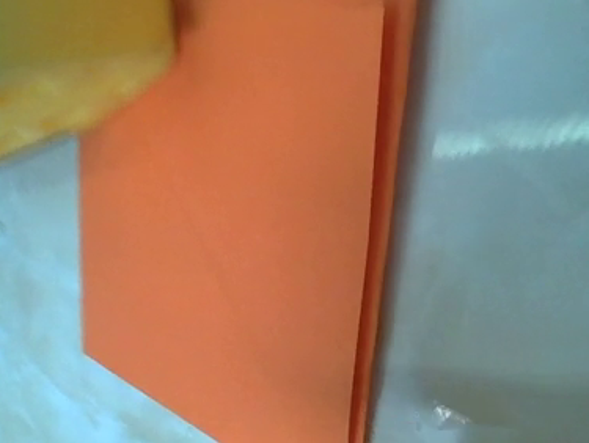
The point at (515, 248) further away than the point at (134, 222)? no
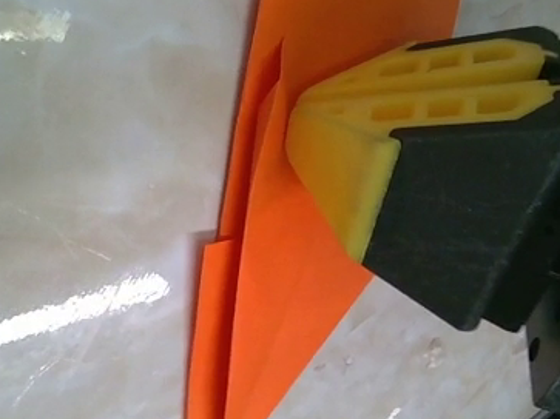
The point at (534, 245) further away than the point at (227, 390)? no
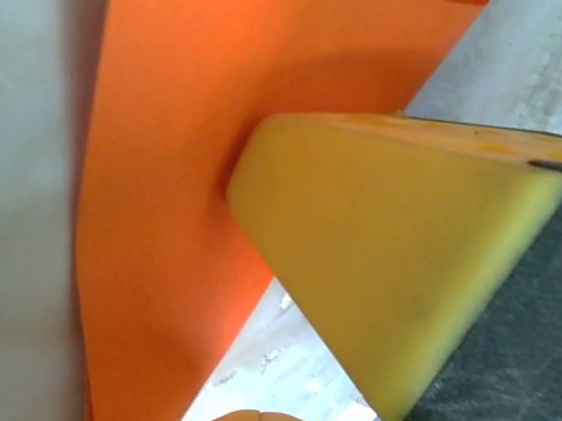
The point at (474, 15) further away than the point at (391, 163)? yes
